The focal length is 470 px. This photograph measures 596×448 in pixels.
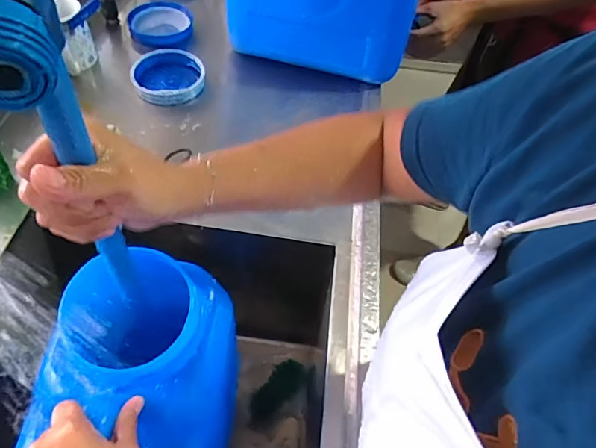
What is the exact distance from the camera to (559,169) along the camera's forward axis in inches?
9.68

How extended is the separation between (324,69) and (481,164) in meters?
0.60

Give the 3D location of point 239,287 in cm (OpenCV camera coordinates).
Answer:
(-10.7, 11.4, 86.3)

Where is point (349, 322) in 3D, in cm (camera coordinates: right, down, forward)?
(6.4, 12.3, 59.6)

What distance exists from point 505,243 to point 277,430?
2.263 ft

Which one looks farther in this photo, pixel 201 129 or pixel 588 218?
pixel 201 129

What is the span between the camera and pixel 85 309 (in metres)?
0.41

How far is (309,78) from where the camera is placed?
0.85 metres

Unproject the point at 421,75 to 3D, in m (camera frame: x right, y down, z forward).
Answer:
(0.567, -0.687, 2.164)

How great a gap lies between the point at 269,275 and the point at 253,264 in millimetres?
38

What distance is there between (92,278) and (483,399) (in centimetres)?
32.4

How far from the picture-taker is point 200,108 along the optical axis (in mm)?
808

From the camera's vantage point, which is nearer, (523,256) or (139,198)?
(523,256)

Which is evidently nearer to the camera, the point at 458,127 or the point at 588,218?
the point at 588,218

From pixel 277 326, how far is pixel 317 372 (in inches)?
4.37

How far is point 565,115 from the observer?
0.814 ft

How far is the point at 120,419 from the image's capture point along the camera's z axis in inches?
15.06

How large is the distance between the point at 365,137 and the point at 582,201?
0.21 meters

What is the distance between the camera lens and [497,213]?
0.29m

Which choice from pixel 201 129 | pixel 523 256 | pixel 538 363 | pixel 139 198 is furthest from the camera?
pixel 201 129

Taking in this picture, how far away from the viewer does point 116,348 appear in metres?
0.42

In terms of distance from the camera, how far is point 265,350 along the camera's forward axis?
3.019 feet

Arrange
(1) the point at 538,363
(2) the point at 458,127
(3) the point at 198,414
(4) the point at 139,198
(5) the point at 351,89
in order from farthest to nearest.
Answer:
(5) the point at 351,89, (3) the point at 198,414, (2) the point at 458,127, (4) the point at 139,198, (1) the point at 538,363
